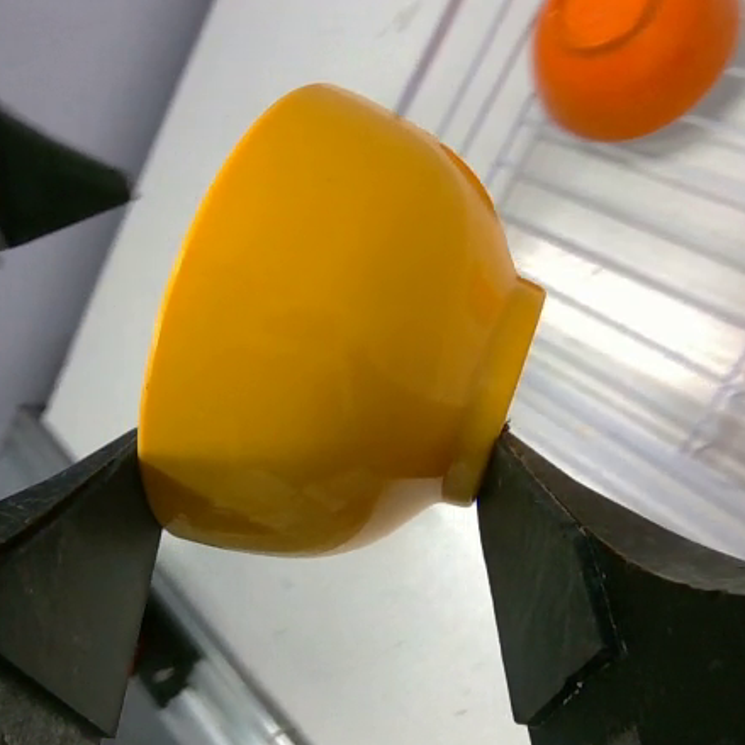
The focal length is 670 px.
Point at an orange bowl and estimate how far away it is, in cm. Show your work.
Location: (638, 29)
Endpoints: (535, 46), (733, 46)
Size in the image = 733 - 535 = 198 px
True size ≈ 10.5 cm
Depth = focal length × true size / size in the image = 670 × 10.5 / 198 = 35.5 cm
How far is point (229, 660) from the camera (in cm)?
56.0
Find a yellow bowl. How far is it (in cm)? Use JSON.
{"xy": [348, 318], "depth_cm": 11.4}
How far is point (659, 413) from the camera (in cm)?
38.6
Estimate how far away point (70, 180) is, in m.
0.290
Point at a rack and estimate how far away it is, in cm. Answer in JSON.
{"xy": [698, 380], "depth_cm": 37.6}
